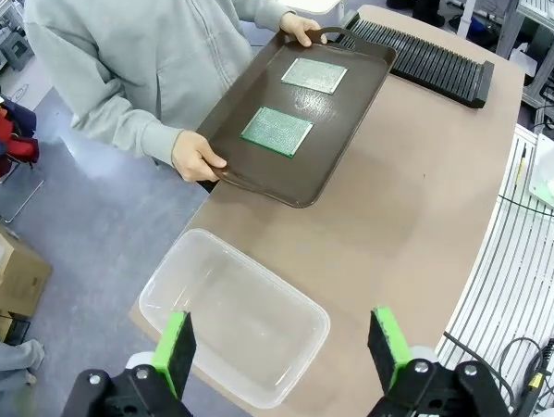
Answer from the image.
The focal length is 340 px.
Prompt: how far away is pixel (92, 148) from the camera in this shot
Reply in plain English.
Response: In this image, the depth of pixel (92, 148) is roughly 6.8 ft.

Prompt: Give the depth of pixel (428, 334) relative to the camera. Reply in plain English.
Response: The distance from the camera to pixel (428, 334) is 1.9 ft.

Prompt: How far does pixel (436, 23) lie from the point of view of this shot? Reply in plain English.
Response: The camera's distance to pixel (436, 23) comes out to 6.8 ft.

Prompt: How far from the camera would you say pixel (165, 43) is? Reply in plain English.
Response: The distance from the camera to pixel (165, 43) is 1.8 ft.

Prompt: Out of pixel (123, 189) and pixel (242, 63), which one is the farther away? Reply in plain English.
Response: Of pixel (123, 189) and pixel (242, 63), the one with the larger depth is pixel (123, 189).

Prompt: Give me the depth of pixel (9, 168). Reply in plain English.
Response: The photo places pixel (9, 168) at a depth of 5.9 ft.

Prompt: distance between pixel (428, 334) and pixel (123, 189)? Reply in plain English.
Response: Pixel (428, 334) and pixel (123, 189) are 6.1 ft apart.

